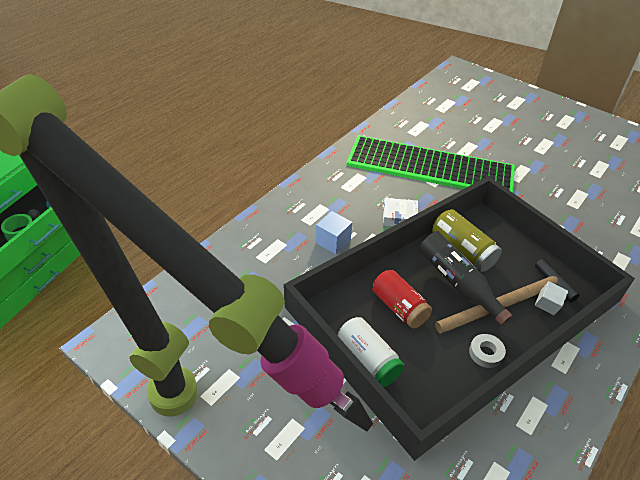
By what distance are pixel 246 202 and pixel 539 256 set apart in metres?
1.46

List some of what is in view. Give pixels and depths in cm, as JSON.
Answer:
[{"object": "cube", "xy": [551, 298], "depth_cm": 114.8}, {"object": "bottle", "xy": [462, 275], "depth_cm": 115.6}]

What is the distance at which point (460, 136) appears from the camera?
1626 mm

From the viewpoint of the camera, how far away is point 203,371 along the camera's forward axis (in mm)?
1076

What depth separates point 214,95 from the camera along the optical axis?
3.09m

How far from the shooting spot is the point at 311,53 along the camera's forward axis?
3438 millimetres

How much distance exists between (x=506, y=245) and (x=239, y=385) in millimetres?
693

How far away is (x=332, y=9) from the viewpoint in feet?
12.71

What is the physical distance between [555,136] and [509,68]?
1.92 m

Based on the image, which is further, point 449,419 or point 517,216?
point 517,216

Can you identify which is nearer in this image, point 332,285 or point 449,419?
point 449,419

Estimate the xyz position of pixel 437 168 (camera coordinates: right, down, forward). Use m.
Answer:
(0.311, -0.189, 1.499)

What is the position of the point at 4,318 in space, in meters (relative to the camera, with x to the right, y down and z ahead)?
(-1.107, 0.276, 1.989)

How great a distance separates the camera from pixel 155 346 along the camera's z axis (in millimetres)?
892

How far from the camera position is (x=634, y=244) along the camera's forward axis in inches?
52.68

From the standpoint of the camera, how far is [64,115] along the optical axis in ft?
2.21

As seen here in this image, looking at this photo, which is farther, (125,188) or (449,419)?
(449,419)

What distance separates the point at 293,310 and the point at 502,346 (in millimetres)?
417
